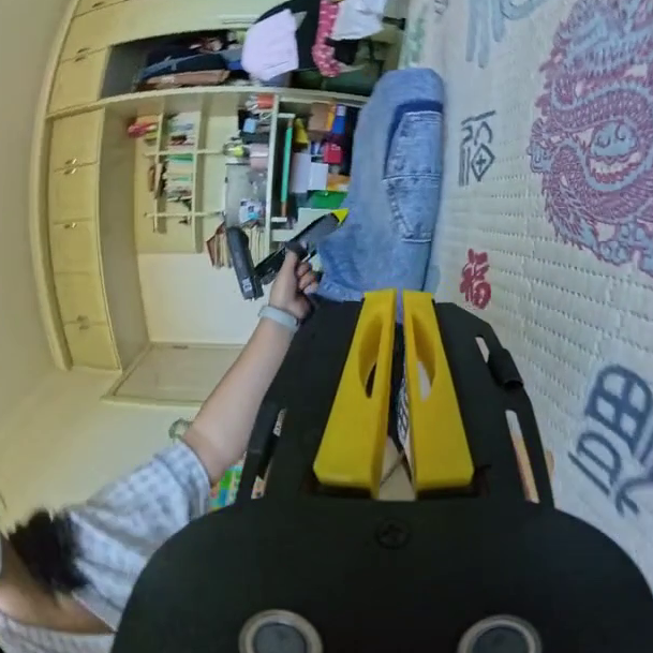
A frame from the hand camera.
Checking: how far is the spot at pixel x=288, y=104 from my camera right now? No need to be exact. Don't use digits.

One hundred fifty-four centimetres

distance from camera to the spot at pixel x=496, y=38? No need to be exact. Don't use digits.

Thirteen centimetres

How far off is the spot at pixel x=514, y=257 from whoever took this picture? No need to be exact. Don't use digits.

Sixteen centimetres

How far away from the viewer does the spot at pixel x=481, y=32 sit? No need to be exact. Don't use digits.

Fifteen centimetres

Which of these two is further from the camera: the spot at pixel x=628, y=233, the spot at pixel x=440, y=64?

The spot at pixel x=440, y=64

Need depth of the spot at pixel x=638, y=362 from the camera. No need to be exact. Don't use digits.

Eight centimetres

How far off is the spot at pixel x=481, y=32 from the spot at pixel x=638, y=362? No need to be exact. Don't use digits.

Twenty-seven centimetres

